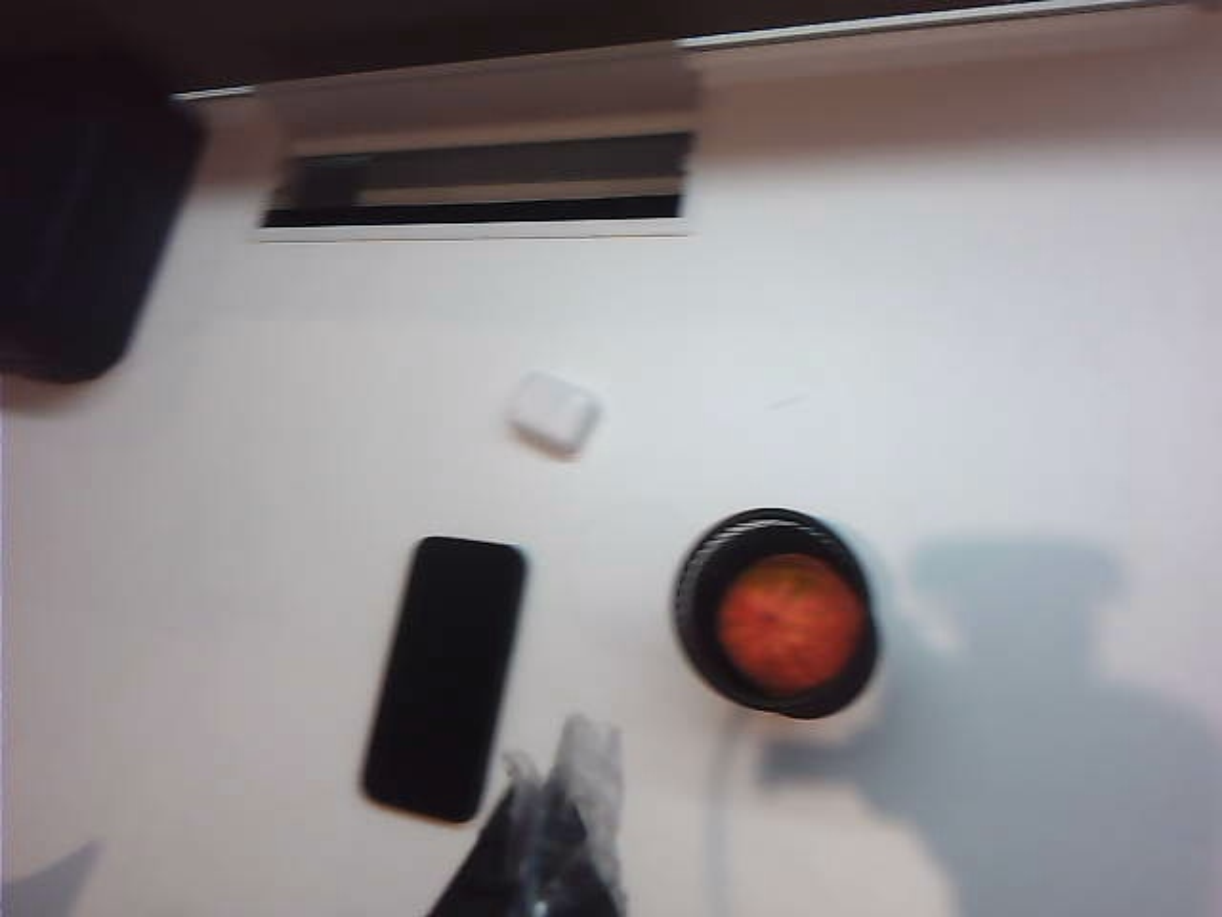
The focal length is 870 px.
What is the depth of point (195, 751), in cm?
58.1
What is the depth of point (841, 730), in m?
0.46
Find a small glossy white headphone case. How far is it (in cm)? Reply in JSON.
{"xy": [554, 411], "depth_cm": 55.8}
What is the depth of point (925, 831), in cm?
42.6
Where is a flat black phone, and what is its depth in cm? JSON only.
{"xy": [445, 673], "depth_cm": 52.9}
